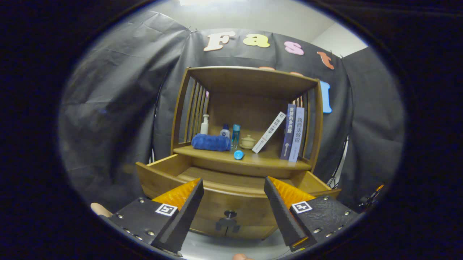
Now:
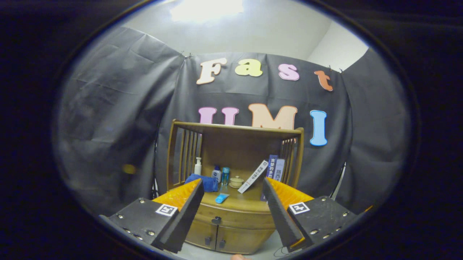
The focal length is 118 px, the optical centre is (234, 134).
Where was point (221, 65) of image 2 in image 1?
[229, 37]
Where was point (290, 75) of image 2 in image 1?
[295, 50]
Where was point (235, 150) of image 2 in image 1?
[245, 110]
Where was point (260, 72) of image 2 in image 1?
[268, 44]
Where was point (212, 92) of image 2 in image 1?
[220, 56]
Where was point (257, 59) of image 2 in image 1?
[264, 34]
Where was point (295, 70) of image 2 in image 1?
[299, 47]
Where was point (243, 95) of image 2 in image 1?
[252, 60]
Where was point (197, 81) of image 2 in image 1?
[204, 49]
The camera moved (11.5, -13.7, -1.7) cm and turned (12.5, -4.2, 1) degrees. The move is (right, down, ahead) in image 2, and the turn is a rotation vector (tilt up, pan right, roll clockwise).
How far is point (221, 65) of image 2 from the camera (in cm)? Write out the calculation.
In image 1: (229, 37)
Lens distortion: too large to triangulate
Depth ≈ 95.7 cm
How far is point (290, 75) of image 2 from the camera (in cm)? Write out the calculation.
In image 1: (295, 50)
Lens distortion: too large to triangulate
Depth ≈ 83.8 cm
